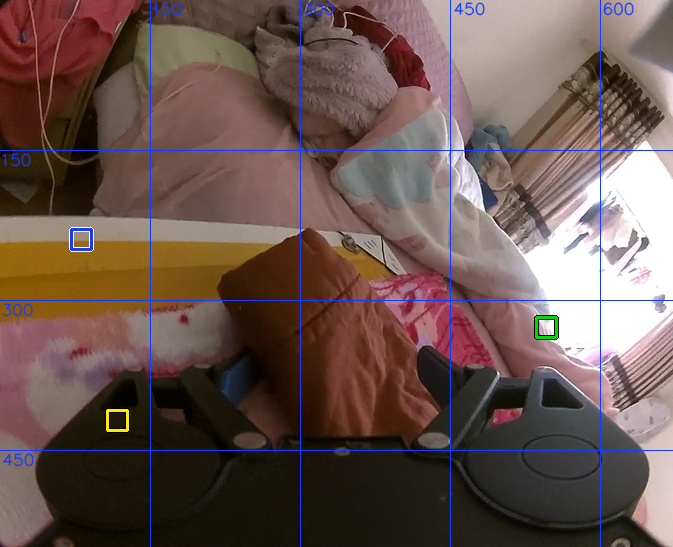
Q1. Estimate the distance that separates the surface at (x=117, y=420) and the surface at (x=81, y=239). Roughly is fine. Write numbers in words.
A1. Five inches.

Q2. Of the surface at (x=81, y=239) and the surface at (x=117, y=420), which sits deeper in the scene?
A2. The surface at (x=81, y=239).

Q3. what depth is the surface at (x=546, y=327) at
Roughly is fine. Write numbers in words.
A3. Twenty-five inches.

